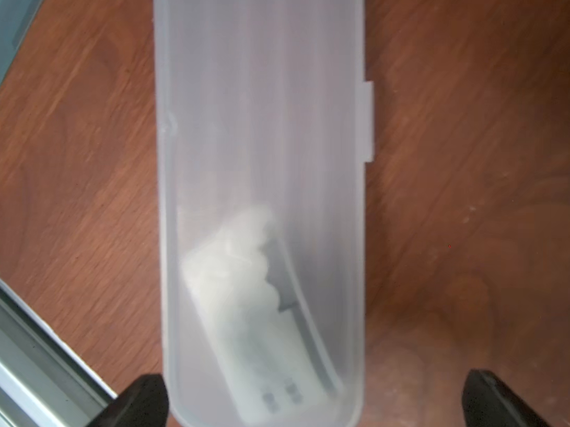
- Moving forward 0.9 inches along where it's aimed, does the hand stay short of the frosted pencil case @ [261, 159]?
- yes
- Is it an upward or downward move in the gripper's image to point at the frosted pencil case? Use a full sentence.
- Aiming the end effector at the frosted pencil case requires, in the camera image, a move up.
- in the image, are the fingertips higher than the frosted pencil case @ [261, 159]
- No.
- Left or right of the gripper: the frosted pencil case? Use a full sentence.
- Relative to the gripper, the frosted pencil case is on the left.
